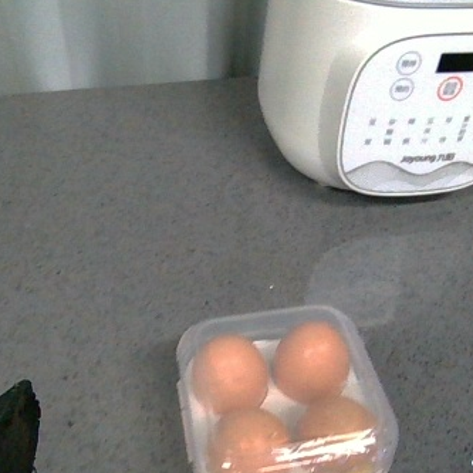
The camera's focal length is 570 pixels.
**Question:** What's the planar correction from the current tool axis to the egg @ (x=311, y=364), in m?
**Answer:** Right 0.041 meters; down 0.117 meters.

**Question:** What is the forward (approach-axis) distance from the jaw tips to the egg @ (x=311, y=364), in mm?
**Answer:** About 161 millimeters.

